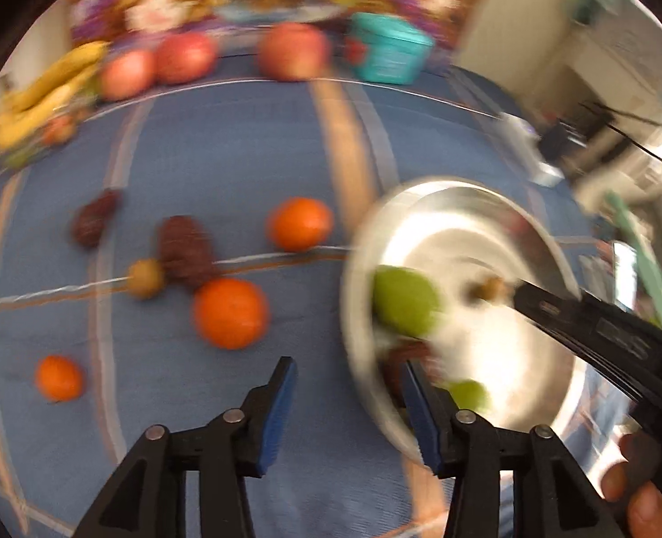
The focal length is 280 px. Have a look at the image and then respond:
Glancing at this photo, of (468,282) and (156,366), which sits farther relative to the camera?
(468,282)

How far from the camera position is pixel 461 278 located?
0.200 m

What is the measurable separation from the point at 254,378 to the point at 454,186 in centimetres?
19.7

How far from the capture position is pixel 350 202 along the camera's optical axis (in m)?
0.202

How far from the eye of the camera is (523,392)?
0.173 meters

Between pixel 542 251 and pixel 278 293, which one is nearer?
pixel 278 293

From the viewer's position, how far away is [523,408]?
16.7 cm

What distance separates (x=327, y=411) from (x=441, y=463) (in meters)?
0.103

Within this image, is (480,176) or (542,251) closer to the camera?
(542,251)

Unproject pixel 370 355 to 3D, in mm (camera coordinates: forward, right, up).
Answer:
(136, 20, -45)

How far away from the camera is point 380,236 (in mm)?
167

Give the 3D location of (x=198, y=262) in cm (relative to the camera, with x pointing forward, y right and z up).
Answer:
(14.6, -7.7, 0.5)

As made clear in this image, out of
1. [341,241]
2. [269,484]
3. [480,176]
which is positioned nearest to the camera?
[269,484]

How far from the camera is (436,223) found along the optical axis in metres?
0.206

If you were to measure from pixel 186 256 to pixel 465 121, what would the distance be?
0.345 metres

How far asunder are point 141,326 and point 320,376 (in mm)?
121

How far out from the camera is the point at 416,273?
6.34 inches

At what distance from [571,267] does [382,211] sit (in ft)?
0.892

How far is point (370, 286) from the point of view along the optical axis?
6.26 inches

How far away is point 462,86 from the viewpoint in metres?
0.340

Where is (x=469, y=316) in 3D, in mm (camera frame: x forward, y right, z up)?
(190, 106, -35)

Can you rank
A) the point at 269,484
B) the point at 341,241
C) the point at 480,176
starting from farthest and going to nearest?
the point at 480,176
the point at 341,241
the point at 269,484

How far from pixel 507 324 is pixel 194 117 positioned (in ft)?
1.112
